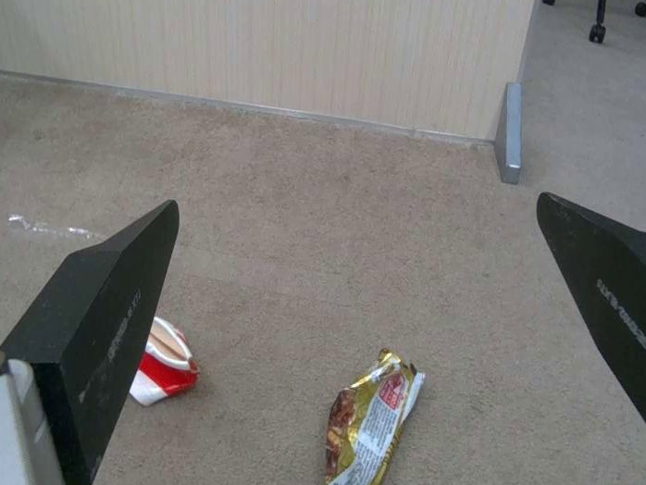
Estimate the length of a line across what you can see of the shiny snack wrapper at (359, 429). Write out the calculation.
Real size ≈ 7.6 cm
Opposite edges: (328, 416), (397, 446)
Size in pixels = √((397 - 328)² + (446 - 416)²) = 75 px
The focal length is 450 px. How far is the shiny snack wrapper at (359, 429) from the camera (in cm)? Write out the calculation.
Distance from the camera = focal length × real size / size in pixels = 450 × 7.6 / 75 = 45.6 cm
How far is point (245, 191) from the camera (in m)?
0.803
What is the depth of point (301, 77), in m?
1.010
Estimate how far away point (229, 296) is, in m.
0.618
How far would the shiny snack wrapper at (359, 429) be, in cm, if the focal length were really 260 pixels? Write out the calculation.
Distance from the camera = focal length × real size / size in pixels = 260 × 7.6 / 75 = 26.3 cm
